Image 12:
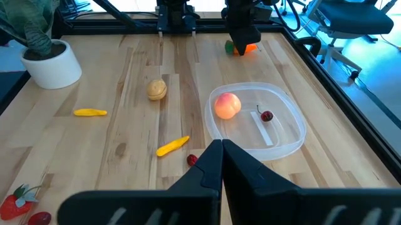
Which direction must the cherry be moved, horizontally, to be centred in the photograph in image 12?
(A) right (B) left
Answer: (B)
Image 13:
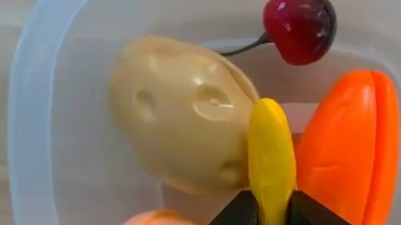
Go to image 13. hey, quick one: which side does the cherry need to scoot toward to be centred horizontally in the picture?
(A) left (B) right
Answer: (A)
